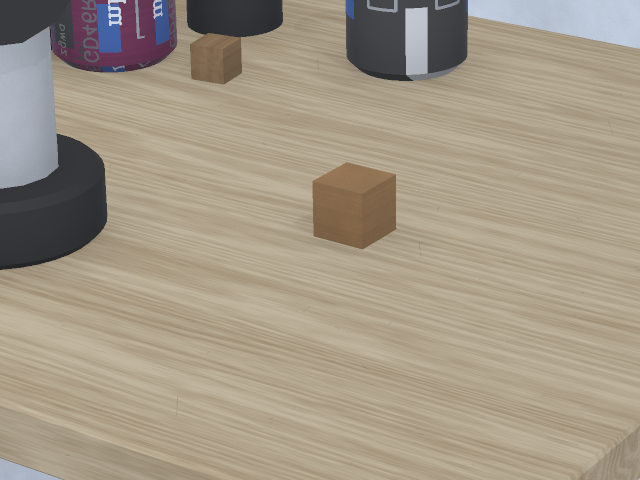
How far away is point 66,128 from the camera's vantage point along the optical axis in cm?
137.2

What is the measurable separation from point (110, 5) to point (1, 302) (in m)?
0.317

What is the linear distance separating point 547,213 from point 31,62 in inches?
10.74

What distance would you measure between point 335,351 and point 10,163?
0.201 meters

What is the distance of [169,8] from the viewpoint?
4.783 ft

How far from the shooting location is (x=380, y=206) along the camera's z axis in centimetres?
121.7

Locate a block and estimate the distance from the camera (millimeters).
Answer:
(354, 205), 1206 millimeters

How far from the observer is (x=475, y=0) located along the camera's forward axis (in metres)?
1.704

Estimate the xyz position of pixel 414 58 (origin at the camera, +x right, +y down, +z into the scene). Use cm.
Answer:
(5.5, -10.5, 142.1)

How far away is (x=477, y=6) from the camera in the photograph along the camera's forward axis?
170.5 centimetres

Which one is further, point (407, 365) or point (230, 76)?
point (230, 76)

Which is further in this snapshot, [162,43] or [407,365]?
[162,43]

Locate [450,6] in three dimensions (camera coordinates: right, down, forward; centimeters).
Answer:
(7.5, -13.5, 141.8)

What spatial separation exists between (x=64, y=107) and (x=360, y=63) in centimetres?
17.5

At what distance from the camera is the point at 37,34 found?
118.5cm

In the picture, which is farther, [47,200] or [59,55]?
[59,55]

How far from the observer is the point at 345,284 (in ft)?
3.857

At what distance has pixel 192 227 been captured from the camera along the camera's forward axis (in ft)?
4.074
